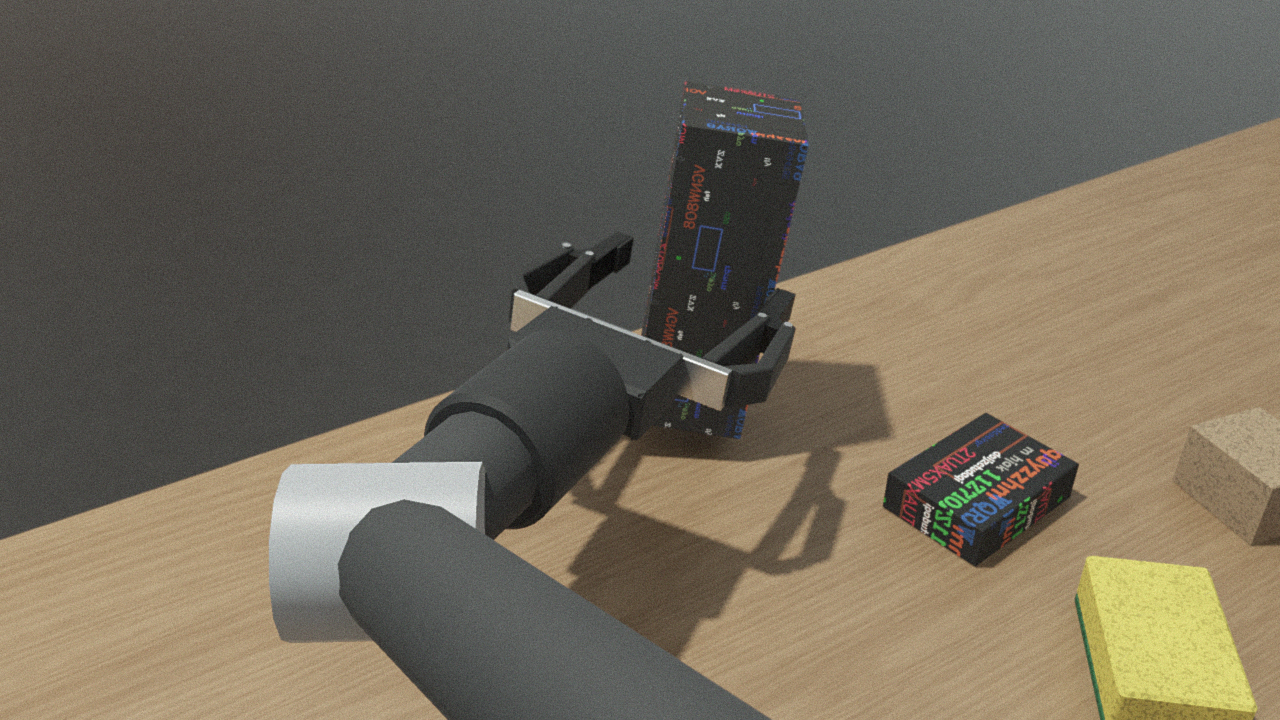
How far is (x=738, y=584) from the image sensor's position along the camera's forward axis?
67.4cm

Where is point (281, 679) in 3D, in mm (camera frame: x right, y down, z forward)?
(-178, 159, 612)

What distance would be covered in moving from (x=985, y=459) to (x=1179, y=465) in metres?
0.126

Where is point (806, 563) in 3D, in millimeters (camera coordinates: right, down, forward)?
(93, 114, 688)

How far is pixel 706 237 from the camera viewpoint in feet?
2.247

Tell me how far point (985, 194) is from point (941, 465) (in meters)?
2.539

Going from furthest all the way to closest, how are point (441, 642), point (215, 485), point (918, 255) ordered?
point (918, 255), point (215, 485), point (441, 642)

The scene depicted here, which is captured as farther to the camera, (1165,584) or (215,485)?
(215,485)

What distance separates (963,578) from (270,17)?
3.958 metres

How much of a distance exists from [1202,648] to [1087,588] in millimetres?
64

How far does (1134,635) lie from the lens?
603 mm

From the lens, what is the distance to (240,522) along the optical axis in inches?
27.88

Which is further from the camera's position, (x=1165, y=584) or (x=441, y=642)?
(x=1165, y=584)

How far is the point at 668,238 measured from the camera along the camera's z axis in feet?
2.252

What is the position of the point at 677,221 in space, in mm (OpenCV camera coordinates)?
(21, -77, 681)

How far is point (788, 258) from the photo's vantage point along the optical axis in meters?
2.815

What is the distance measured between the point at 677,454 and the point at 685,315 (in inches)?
4.05

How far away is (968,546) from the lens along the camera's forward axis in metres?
0.686

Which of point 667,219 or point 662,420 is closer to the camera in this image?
point 667,219

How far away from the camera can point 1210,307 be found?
0.930 m

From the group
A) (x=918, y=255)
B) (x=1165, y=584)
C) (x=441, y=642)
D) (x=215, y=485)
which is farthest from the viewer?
(x=918, y=255)

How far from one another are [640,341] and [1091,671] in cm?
28.3

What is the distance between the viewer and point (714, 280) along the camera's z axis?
27.48 inches
